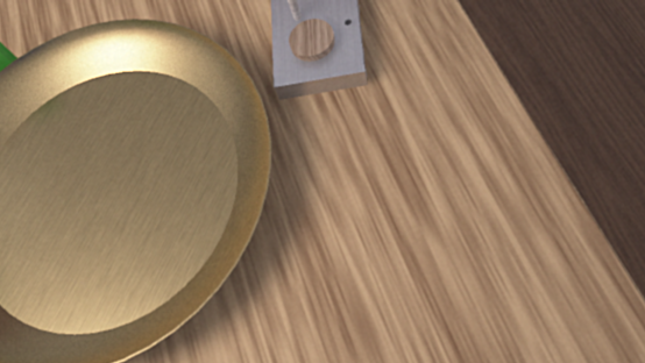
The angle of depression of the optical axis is 63°.
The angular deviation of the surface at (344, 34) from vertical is 90°.
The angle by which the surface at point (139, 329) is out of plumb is 59°.
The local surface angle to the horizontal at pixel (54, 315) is 0°.
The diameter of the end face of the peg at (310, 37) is 3 cm.
